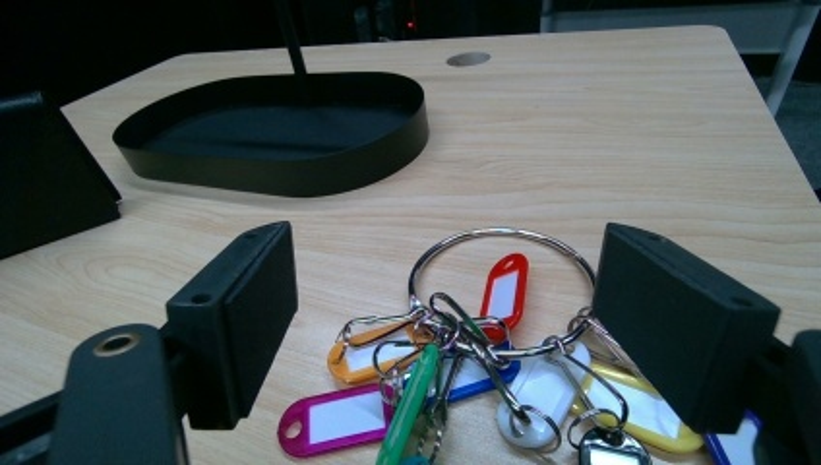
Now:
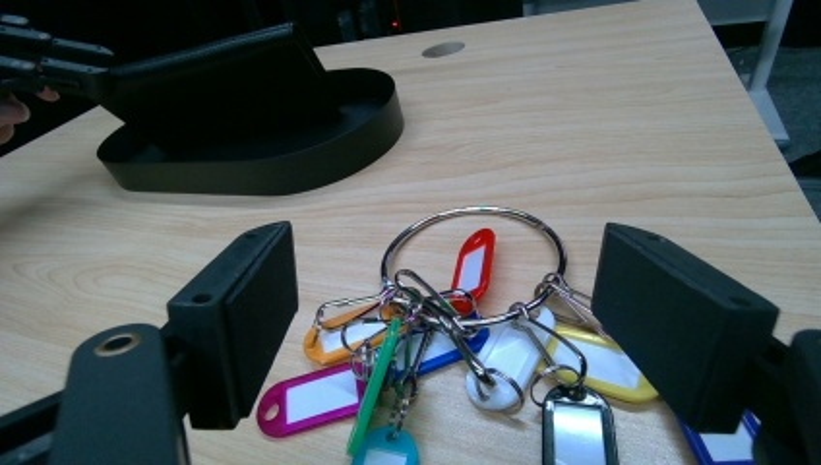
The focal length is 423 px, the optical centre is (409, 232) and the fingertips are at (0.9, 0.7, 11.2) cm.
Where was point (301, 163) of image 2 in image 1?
[325, 167]
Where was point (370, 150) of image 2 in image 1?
[396, 158]
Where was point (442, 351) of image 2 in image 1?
[472, 380]
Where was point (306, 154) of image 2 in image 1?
[333, 158]
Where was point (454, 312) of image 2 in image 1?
[486, 340]
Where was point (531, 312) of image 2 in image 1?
[566, 347]
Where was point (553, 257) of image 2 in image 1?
[585, 288]
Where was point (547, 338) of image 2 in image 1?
[582, 375]
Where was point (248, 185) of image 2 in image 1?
[268, 183]
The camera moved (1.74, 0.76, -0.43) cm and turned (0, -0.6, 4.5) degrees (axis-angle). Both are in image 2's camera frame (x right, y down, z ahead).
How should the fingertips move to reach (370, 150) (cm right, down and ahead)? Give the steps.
In image 1: (396, 158)
Lens distortion: small
Corrected for the turn = (396, 158) rotated by (0, 0.6, -4.5) degrees = (395, 159)
Parallax in x = 395 - 370 = 25 px
Pixels from centre = 395 - 409 = -14 px
Depth = (focal length * move right - pixels from centre * move ahead) / parallax = (423 * 1.74 - (-14) * (-0.43)) / 25 = (736.02 - 6.02) / 25 = 730 / 25 = 29.2 cm
Right of the camera = (x - centre x) * depth / focal length = (370 - 409) * 29.2 / 423 = -2.7 cm
Down from the camera = (y - centre y) * depth / focal length = (150 - 232) * 29.2 / 423 = -5.7 cm
From the fingertips = (right, down, depth) - fingertips = (-2.7, -5.7, 29.2) - (0.9, 0.7, 11.2) = (-3.6, -6.4, 18.0) cm
Between the fingers? no
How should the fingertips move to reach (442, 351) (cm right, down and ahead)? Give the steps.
In image 1: (472, 380)
Lens distortion: small
Corrected for the turn = (472, 380) rotated by (0, 0.6, -4.5) degrees = (488, 375)
Parallax in x = 488 - 442 = 46 px
Pixels from centre = 488 - 409 = 79 px
Depth = (focal length * move right - pixels from centre * move ahead) / parallax = (423 * 1.74 - 79 * (-0.43)) / 46 = (736.02 - (-33.97)) / 46 = 769.99 / 46 = 16.7 cm
Right of the camera = (x - centre x) * depth / focal length = (442 - 409) * 16.7 / 423 = 1.3 cm
Down from the camera = (y - centre y) * depth / focal length = (351 - 232) * 16.7 / 423 = 4.7 cm
From the fingertips = (right, down, depth) - fingertips = (1.3, 4.7, 16.7) - (0.9, 0.7, 11.2) = (0.4, 4.0, 5.5) cm
Between the fingers? no
